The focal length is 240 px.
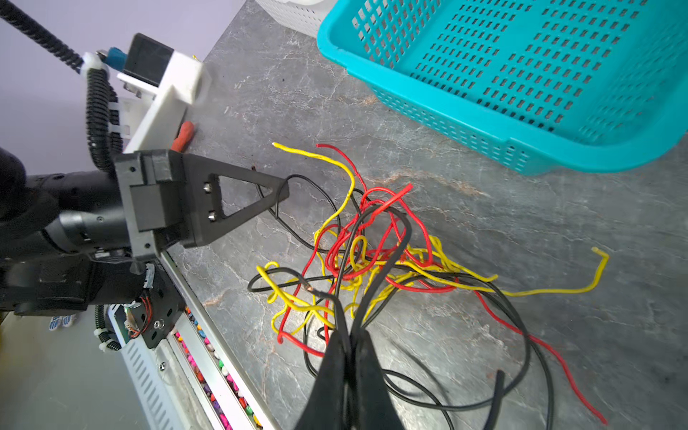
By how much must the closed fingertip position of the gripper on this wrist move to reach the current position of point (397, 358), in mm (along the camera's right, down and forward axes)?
(48, 82, 131)

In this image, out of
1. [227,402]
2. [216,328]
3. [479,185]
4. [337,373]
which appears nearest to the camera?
[337,373]

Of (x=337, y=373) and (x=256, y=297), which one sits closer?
(x=337, y=373)

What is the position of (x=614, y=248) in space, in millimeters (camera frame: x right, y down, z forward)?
(214, 32, 193)

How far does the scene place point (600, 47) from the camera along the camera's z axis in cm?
23.6

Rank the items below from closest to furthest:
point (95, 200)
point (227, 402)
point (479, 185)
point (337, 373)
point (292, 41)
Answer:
1. point (337, 373)
2. point (95, 200)
3. point (479, 185)
4. point (227, 402)
5. point (292, 41)

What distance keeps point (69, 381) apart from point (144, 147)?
1.488ft

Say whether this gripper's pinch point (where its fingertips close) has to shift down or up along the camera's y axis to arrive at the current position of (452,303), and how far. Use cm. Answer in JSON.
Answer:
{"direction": "down", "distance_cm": 3.3}

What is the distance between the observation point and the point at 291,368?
0.849 feet

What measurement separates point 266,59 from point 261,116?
0.12 metres

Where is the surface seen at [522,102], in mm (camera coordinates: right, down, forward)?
(181, -101, 250)

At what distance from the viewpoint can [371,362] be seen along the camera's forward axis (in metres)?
0.07

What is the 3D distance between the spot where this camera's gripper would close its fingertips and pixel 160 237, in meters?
0.14

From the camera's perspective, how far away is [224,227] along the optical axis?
193mm

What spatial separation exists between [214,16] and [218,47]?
74 millimetres

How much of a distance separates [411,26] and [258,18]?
35.5cm

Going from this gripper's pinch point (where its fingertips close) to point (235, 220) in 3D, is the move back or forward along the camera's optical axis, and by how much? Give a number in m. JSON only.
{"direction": "forward", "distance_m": 0.103}

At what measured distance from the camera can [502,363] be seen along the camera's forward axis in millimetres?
198

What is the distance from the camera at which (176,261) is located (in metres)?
0.37

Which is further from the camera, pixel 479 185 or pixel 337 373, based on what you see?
pixel 479 185

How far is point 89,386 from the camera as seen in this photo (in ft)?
1.17

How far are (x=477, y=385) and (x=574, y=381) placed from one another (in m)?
0.07

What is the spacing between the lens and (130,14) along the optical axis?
44.7 cm

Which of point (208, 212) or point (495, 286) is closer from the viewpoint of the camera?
point (208, 212)

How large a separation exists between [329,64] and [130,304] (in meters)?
0.45

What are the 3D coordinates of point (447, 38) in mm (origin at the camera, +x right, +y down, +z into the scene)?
(126, -200, 306)

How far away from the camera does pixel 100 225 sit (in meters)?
0.16
